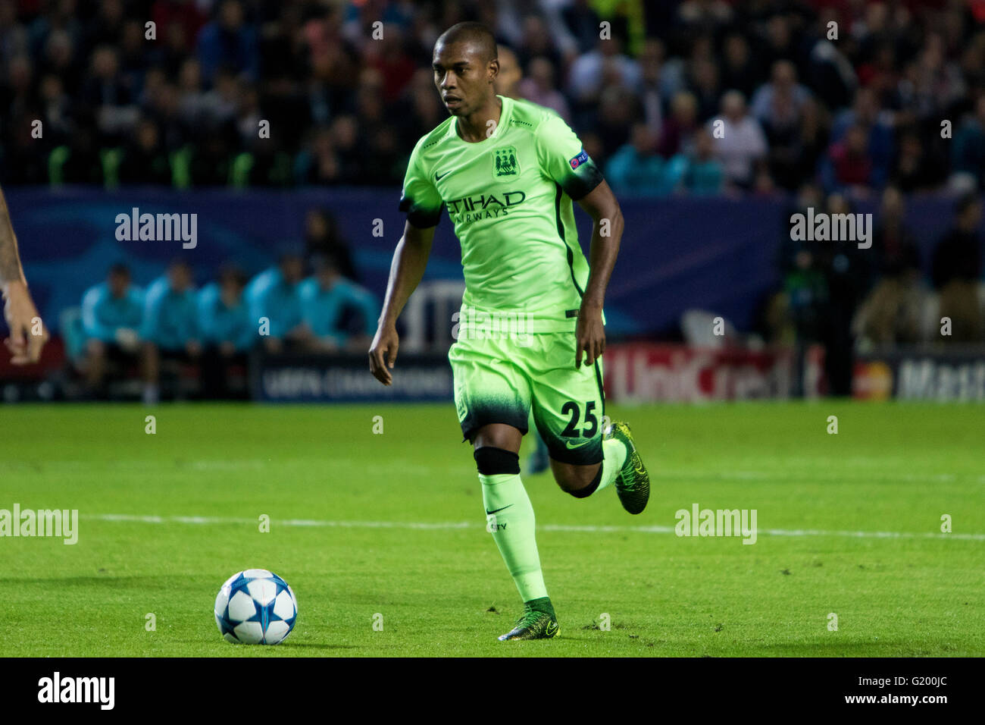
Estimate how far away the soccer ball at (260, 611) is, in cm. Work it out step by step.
Opposite edges: (214, 608), (297, 608)
True size ~ 29.8 cm
Apparent size = 297 - 214 = 83 px
Focal length ~ 1720 px
Distance = focal length * true size / apparent size = 1720 * 29.8 / 83 = 617.5 cm
